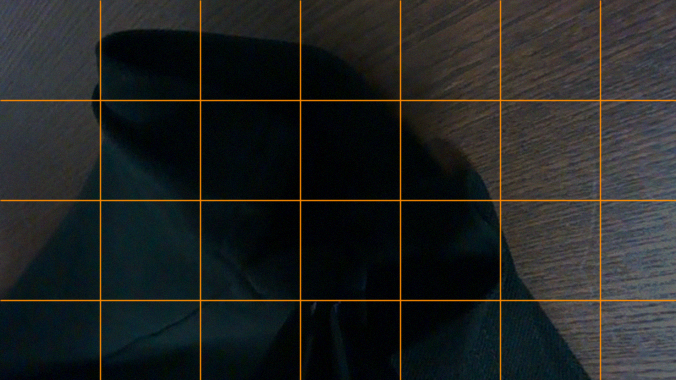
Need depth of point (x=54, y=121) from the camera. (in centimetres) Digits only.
19.0

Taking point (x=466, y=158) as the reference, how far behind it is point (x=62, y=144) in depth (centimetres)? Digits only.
8.5

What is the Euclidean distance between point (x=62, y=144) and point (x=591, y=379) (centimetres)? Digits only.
23.5

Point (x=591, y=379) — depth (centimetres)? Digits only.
11.2

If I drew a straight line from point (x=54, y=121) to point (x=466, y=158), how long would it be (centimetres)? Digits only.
19.6

